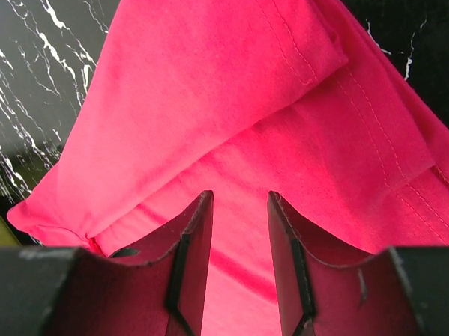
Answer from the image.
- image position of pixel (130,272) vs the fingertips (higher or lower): Lower.
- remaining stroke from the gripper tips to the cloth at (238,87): 49mm.
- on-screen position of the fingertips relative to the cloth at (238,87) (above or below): Below.
